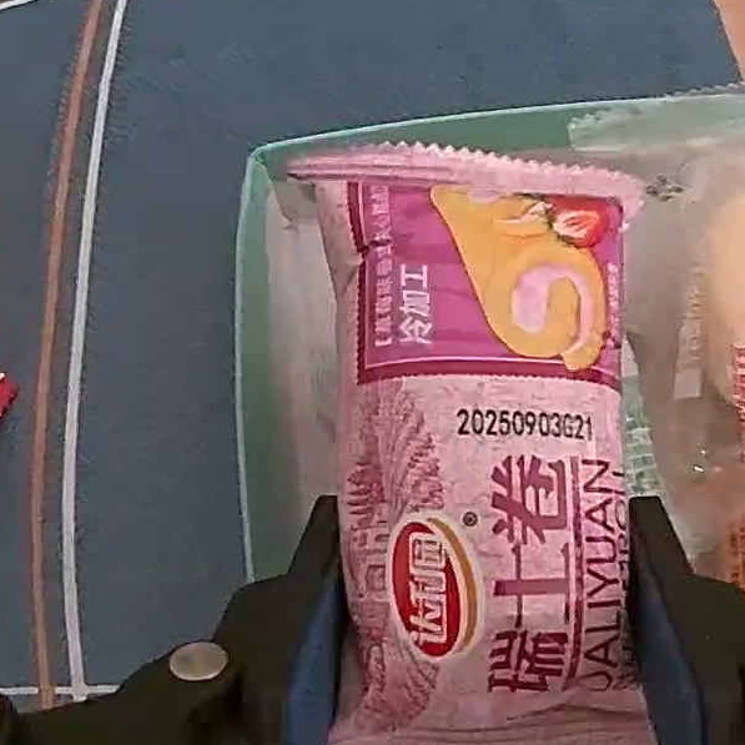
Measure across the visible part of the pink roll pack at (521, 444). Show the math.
True span ≈ 4.0 cm
Edges: (339, 448), (622, 442)
Apparent span = √((622 − 339)² + (448 − 442)²) = 283 px
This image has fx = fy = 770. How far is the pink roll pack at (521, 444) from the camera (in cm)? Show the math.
Depth = focal length × true span / apparent span = 770 × 4.0 / 283 = 10.9 cm
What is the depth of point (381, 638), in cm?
9.3
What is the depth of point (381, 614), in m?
0.094
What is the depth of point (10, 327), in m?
0.179
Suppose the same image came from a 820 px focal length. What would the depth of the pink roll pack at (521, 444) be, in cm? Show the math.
Depth = focal length × true span / apparent span = 820 × 4.0 / 283 = 11.6 cm
